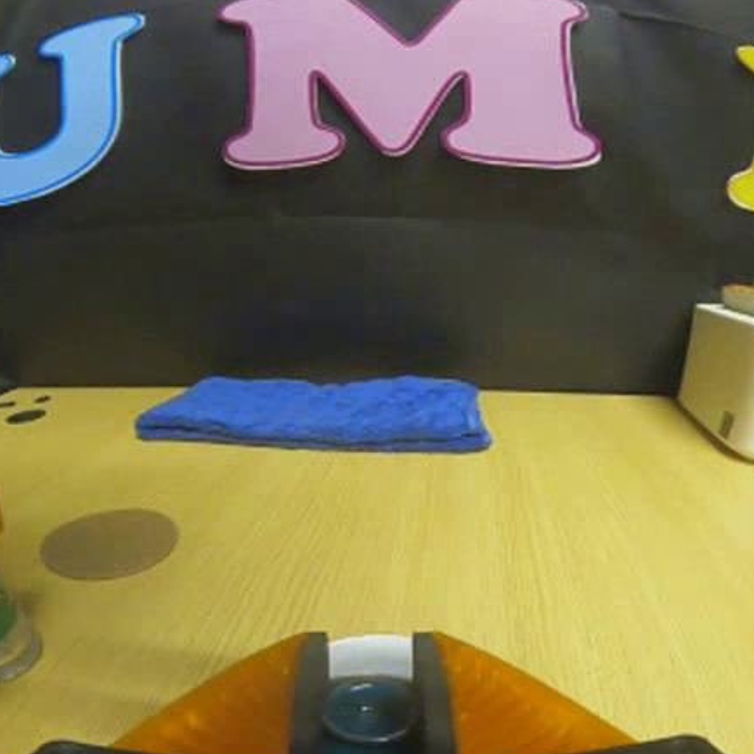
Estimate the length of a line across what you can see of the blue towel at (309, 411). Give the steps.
Actual size ≈ 36.8 cm
Opposite edges: (150, 409), (481, 415)
Size in pixels = √((481 − 150)² + (415 − 409)²) = 331 px
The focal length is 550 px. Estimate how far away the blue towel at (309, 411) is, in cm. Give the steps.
Distance from the camera = focal length × actual size ÷ size in pixels = 550 × 36.8 ÷ 331 = 61.1 cm
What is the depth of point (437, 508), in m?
0.432
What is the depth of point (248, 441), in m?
0.572
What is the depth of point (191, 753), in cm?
8.0
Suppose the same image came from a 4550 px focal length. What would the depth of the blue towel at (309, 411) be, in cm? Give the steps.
Distance from the camera = focal length × actual size ÷ size in pixels = 4550 × 36.8 ÷ 331 = 505.9 cm
